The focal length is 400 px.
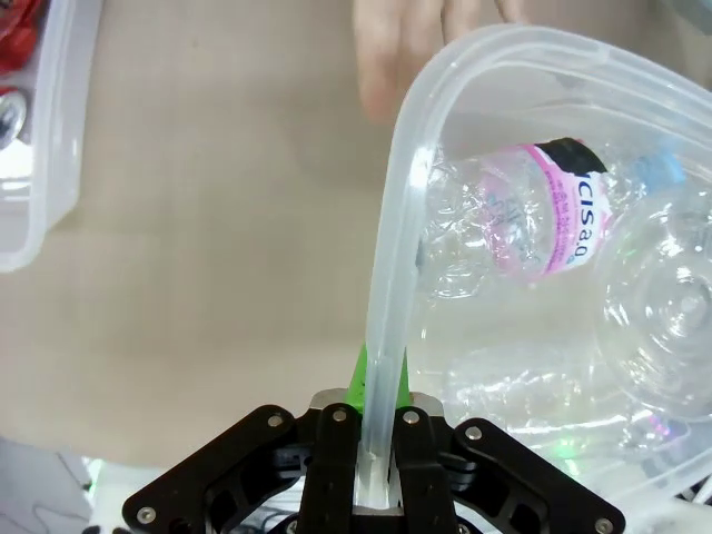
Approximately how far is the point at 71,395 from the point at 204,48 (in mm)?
368

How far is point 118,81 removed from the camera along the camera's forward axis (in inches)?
10.24

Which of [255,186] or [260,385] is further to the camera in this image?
[260,385]

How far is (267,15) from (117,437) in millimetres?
445

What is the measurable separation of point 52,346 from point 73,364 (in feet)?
0.096

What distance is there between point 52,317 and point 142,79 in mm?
239

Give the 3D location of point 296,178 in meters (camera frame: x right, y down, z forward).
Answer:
(-0.047, -0.075, 0.312)

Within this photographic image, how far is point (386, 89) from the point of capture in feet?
0.981

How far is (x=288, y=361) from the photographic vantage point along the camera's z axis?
36.6cm

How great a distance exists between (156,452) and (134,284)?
20.3 centimetres

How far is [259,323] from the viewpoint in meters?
0.348

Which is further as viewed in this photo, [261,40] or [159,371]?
[159,371]

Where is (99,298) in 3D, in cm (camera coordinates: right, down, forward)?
(-23.4, 2.4, 31.6)

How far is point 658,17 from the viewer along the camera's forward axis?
0.981ft

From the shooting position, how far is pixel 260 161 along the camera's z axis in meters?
0.303

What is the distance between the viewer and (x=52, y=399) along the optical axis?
1.120 ft

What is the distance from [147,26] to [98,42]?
0.152ft

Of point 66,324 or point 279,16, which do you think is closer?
point 279,16

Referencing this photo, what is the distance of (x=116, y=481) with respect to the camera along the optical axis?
463 millimetres

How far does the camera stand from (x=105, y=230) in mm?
298

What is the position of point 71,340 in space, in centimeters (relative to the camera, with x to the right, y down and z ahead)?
(-28.0, 6.7, 32.4)
